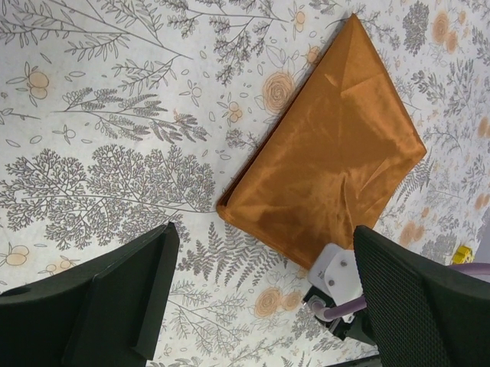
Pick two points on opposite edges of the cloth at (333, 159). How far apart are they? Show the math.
True size ~ 23.9 cm
Edge pixels: (272, 247), (390, 81)
Size in the image = sqrt((390 - 272)**2 + (247 - 81)**2) = 204 px
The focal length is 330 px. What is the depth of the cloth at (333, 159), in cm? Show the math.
Distance = focal length * true size / size in the image = 330 * 23.9 / 204 = 38.7 cm
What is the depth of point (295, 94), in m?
0.327
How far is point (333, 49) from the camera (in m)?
0.331
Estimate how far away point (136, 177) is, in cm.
25.6
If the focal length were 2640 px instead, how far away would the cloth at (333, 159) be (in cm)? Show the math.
Distance = focal length * true size / size in the image = 2640 * 23.9 / 204 = 309.3 cm
